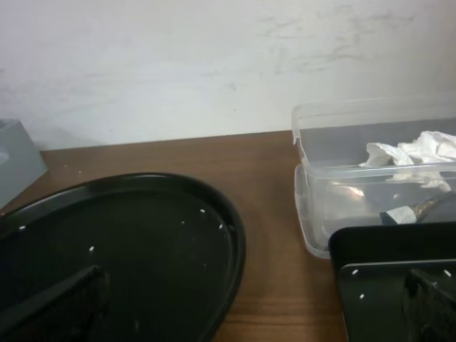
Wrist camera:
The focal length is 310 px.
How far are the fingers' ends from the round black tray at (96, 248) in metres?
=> 0.336 m.
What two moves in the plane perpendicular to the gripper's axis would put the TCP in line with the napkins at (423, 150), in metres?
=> Right by 0.220 m and down by 0.072 m.
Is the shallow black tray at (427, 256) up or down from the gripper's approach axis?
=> Down.
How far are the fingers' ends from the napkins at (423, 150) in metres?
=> 0.384 m.
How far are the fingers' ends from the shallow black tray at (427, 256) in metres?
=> 0.268 m.
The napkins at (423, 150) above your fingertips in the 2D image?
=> Yes.
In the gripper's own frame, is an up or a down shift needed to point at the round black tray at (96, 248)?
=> Down.
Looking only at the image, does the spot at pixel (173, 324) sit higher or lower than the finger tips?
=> Lower.
